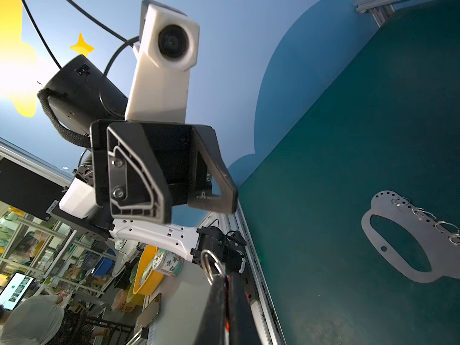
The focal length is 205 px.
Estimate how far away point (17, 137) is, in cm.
63.6
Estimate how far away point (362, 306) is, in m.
0.31
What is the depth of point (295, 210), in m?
0.51
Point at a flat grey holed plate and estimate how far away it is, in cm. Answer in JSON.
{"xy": [452, 263], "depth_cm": 26.2}
